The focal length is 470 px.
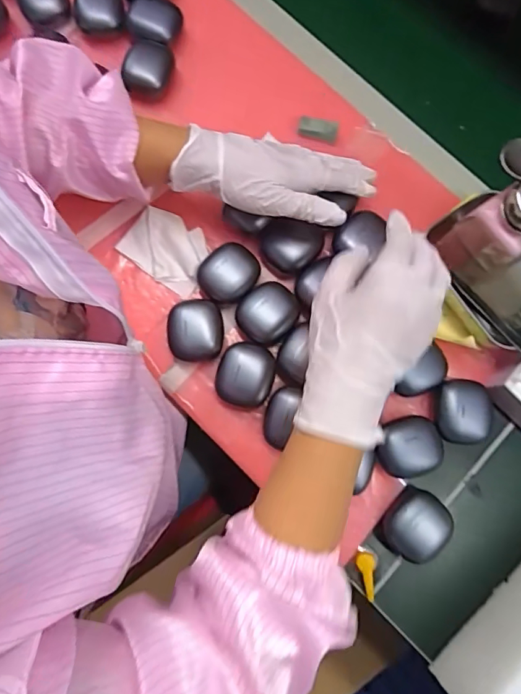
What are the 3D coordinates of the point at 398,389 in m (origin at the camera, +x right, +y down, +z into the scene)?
(0.126, 0.038, 0.430)

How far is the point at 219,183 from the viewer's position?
37.9 cm

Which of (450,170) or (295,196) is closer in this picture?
(295,196)

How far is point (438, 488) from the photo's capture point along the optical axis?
44.4 centimetres

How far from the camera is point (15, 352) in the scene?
0.225m

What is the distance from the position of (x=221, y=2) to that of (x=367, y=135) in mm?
235

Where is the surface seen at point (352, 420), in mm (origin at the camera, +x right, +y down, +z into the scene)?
(58, 46, 298)

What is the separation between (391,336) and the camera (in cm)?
29.9

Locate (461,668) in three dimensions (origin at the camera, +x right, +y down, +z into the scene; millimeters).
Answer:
(161, 256, 386)

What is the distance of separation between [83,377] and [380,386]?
0.185m

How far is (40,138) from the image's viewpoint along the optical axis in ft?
1.155

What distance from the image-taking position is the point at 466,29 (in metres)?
0.596

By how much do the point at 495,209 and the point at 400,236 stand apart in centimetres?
10.3

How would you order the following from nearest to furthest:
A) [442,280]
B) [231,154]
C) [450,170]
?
[442,280] < [231,154] < [450,170]

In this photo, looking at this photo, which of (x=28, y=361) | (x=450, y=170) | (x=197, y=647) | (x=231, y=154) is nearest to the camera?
(x=28, y=361)

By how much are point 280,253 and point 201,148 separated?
121 mm

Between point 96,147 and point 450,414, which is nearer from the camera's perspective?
point 96,147

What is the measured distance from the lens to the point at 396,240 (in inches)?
12.89

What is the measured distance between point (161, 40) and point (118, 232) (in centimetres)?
21.2

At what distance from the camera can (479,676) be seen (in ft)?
1.210

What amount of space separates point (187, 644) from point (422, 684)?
1078 mm

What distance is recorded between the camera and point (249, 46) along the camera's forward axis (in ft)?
1.694

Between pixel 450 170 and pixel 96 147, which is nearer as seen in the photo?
pixel 96 147
